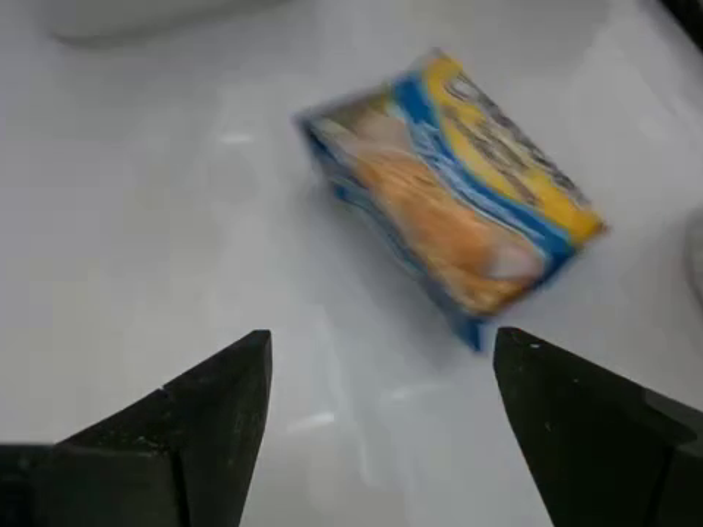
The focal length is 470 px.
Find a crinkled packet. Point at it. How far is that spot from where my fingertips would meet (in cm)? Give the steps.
Where the fingertips would meet: pixel (381, 346), depth ≈ 10.9 cm
Crinkled packet: pixel (482, 214), depth ≈ 21.4 cm
Ahead = object depth - fingertip depth = 21.4 - 10.9 = 10.5 cm
Right of the fingertips ≈ 5.6 cm
Down from the fingertips ≈ -4.2 cm
Total distance = √(ahead² + right² + down²) = √(10.5² + 5.6² + (-4.2)²) = 12.6 cm
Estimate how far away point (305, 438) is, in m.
0.193
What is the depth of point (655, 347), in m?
0.233
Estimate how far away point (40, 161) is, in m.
0.230
